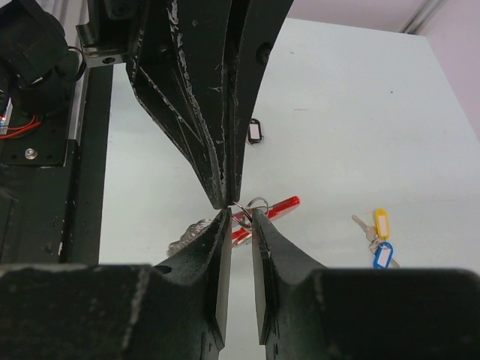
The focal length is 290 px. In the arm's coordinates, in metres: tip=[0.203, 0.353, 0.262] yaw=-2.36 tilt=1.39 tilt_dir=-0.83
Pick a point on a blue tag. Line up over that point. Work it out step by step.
Blue tag: pixel (384, 253)
Spot straight below the gripper: (197, 287)
Offset right in the picture ≈ 0.268 m
Offset up in the picture ≈ 0.053 m
Picture right, in the arm's axes = (cos(yaw), sin(yaw)) = (cos(-2.36), sin(-2.36)) = (-0.710, -0.704)
Picture up, in the arm's axes = (-sin(yaw), cos(yaw)) = (0.704, -0.710)
Move = offset right * picture right + offset up * picture up = 0.268 * (-0.710, -0.704) + 0.053 * (0.704, -0.710) = (-0.153, -0.226) m
Goal = tip + move = (0.203, 0.353) + (-0.153, -0.226) = (0.050, 0.127) m
Length of the move = sqrt((-0.153)^2 + (-0.226)^2) = 0.273 m
Lined up before moving (within 0.02 m)? 0.273 >= 0.02, so no
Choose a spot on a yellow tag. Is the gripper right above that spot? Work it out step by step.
Yellow tag: pixel (380, 214)
Spot straight below the gripper: (197, 287)
Offset right in the picture ≈ 0.273 m
Offset up in the picture ≈ 0.113 m
Picture right, in the arm's axes = (cos(yaw), sin(yaw)) = (cos(-2.36), sin(-2.36)) = (-0.710, -0.704)
Picture up, in the arm's axes = (-sin(yaw), cos(yaw)) = (0.704, -0.710)
Move = offset right * picture right + offset up * picture up = 0.273 * (-0.710, -0.704) + 0.113 * (0.704, -0.710) = (-0.114, -0.272) m
Goal = tip + move = (0.203, 0.353) + (-0.114, -0.272) = (0.089, 0.081) m
Length of the move = sqrt((-0.114)^2 + (-0.272)^2) = 0.295 m
Lined up (within 0.02 m)? 0.295 >= 0.02, so no
